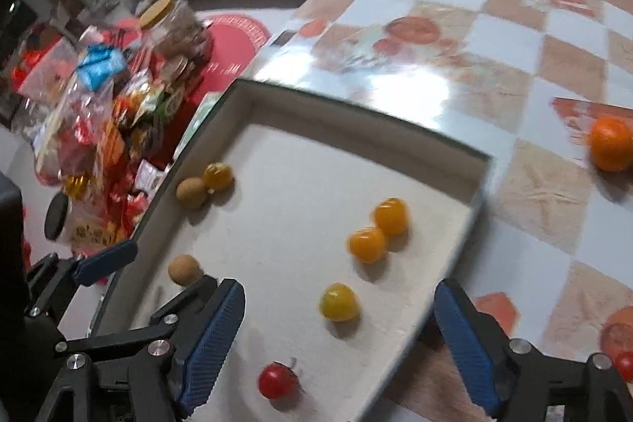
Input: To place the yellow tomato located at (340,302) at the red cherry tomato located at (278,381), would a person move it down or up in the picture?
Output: down
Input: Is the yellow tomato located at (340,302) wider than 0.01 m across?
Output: yep
